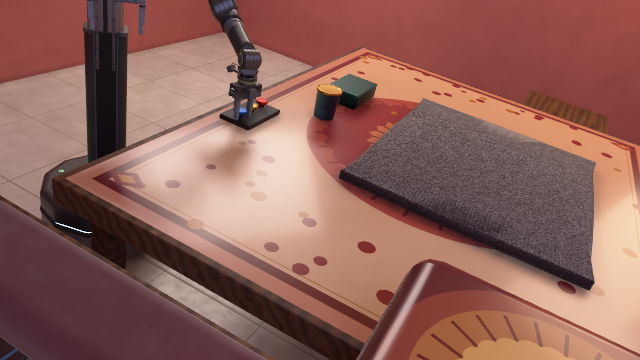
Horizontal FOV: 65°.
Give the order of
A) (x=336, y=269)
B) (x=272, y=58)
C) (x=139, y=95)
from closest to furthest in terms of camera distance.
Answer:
1. (x=336, y=269)
2. (x=139, y=95)
3. (x=272, y=58)

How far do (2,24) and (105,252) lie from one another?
8.303ft

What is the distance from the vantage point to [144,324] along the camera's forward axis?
90.8cm

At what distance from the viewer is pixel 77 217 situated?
202.4cm

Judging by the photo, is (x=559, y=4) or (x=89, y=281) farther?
(x=559, y=4)

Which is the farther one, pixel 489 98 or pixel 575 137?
pixel 489 98

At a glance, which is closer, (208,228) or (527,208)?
(208,228)

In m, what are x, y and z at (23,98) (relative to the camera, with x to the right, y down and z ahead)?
(-1.909, -0.525, 3.232)

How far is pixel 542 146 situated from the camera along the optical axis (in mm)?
2177

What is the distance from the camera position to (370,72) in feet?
8.741

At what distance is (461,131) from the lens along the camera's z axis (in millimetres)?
2126

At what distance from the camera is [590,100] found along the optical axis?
398.7 cm

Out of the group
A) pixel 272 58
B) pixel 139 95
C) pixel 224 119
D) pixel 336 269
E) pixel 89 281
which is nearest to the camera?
pixel 89 281

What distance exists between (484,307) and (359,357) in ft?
0.884

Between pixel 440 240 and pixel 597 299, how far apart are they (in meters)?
0.447

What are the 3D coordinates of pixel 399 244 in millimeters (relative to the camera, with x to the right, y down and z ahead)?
(222, 180, 1403)

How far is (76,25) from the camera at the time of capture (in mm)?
3676

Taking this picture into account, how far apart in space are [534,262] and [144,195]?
110.4 cm

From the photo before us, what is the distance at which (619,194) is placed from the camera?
2.008 m

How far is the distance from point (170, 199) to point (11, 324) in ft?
1.743

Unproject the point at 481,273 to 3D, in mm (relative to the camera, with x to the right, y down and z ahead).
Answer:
(441, 255, 1370)

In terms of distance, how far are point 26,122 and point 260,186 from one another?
219.9cm

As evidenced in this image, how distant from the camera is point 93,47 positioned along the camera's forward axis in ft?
6.450
